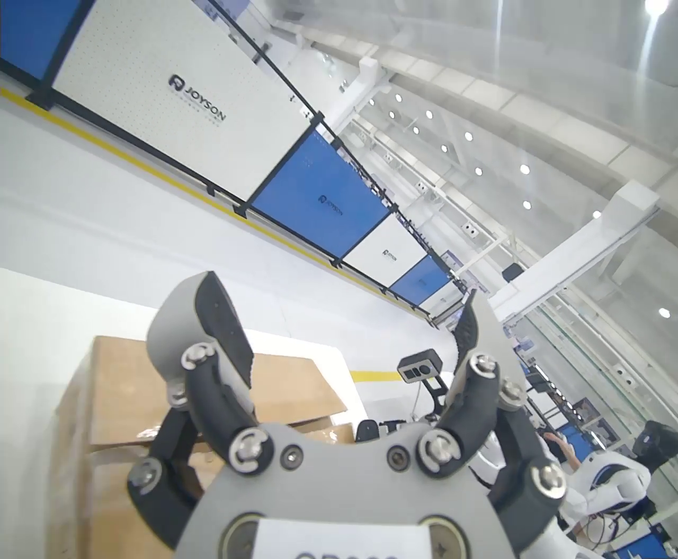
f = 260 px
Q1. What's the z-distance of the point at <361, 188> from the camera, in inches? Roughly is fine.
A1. It's about 113 in away.

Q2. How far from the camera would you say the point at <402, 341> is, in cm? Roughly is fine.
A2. Looks like 358 cm.

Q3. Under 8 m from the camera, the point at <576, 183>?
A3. Yep.

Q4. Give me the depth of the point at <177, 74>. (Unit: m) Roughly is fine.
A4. About 1.60 m.

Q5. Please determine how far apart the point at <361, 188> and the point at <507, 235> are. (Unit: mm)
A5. My estimate is 4622 mm.

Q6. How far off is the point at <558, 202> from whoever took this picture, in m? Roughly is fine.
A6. Maybe 4.92 m.

